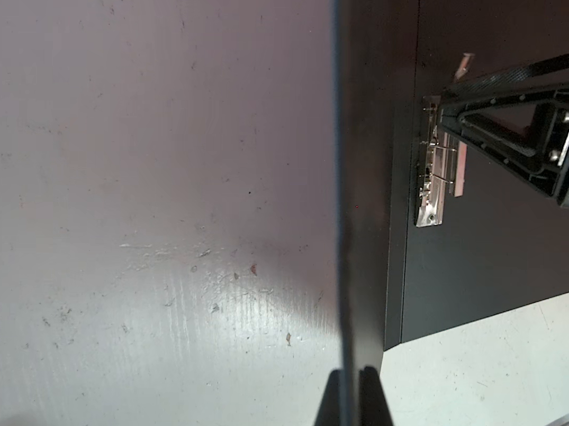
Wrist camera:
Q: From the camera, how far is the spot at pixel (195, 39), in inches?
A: around 8.2 inches
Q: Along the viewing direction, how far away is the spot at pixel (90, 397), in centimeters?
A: around 25.1 centimeters
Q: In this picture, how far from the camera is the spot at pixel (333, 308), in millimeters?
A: around 284 millimeters
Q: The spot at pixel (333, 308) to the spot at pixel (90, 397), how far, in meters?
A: around 0.166 meters
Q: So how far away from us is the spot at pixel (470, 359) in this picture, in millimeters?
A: around 349 millimeters
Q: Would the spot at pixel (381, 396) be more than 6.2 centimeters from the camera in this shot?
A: yes
